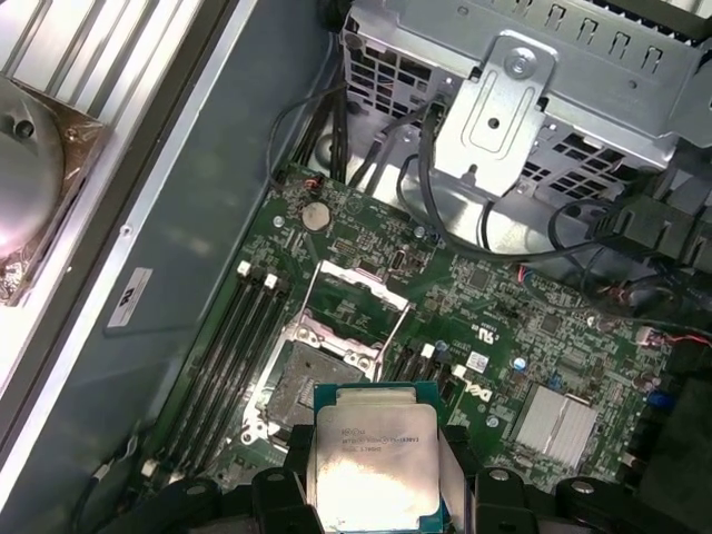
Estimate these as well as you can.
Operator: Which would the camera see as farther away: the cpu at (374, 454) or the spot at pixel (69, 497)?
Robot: The more distant is the spot at pixel (69, 497).
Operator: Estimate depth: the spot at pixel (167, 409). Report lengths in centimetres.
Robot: Maybe 30.7 cm.
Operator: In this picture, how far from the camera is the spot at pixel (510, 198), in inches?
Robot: The spot at pixel (510, 198) sits about 12.9 in away.
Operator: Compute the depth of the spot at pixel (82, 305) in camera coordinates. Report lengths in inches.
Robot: Looks like 6.5 in.
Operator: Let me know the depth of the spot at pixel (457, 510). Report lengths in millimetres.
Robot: Approximately 118 mm.
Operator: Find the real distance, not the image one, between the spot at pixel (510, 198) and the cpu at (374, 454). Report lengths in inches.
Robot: Best guess: 9.3 in.
